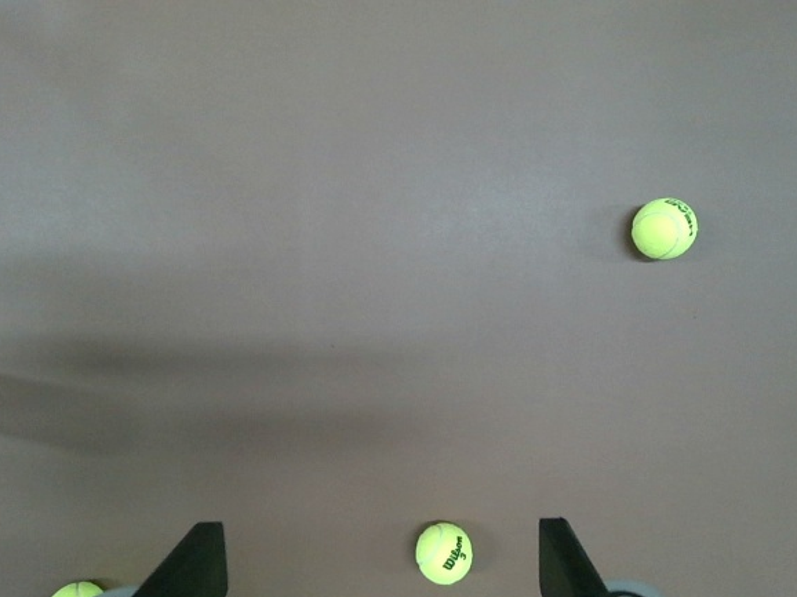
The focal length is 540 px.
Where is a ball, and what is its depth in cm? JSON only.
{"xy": [665, 224], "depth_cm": 56.5}
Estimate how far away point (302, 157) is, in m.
0.615
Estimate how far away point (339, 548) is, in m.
0.675
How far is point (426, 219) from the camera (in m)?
0.623
